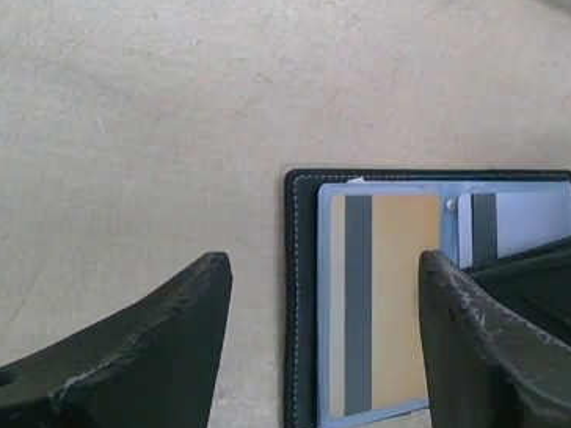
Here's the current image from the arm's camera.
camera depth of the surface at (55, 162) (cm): 21
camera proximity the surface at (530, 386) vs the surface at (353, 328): surface at (530, 386)
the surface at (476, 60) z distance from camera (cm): 27
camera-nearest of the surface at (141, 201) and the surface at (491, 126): surface at (141, 201)
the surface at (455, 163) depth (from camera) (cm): 27
